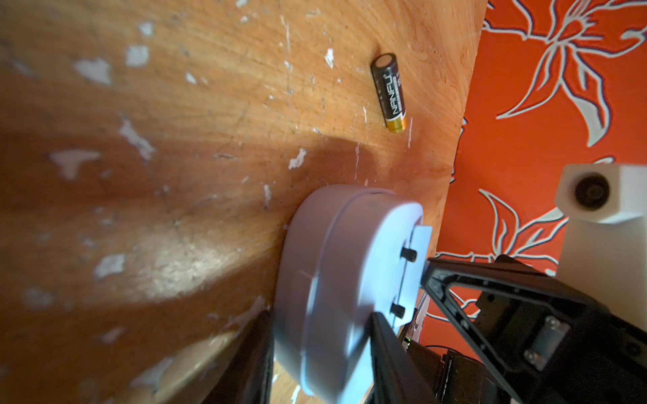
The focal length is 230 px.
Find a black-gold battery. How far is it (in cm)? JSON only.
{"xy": [385, 72], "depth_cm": 12.5}
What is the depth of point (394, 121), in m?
0.15
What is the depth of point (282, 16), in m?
0.07
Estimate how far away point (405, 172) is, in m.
0.23
